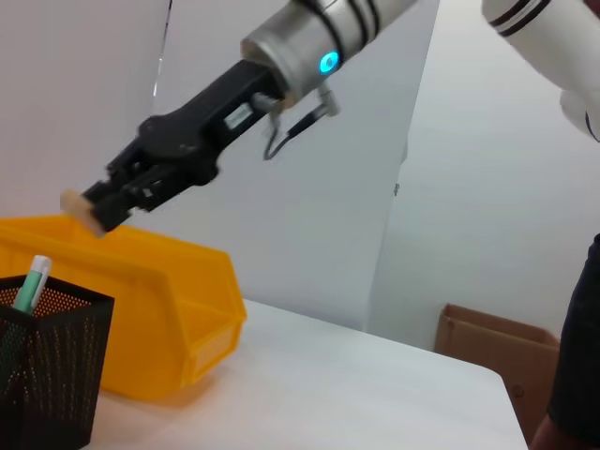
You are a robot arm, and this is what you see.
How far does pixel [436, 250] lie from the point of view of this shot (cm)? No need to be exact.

Roughly 269 cm from the viewpoint.

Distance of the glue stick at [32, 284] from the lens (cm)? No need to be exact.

Looks like 39 cm.

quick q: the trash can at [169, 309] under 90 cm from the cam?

Yep.

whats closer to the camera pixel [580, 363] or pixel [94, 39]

pixel [94, 39]

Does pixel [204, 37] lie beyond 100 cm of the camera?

Nope.

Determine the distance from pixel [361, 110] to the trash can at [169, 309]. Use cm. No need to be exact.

Close to 50 cm.

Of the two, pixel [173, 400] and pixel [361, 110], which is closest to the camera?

Looks like pixel [173, 400].

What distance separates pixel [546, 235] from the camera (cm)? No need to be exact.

Depth: 262 cm.

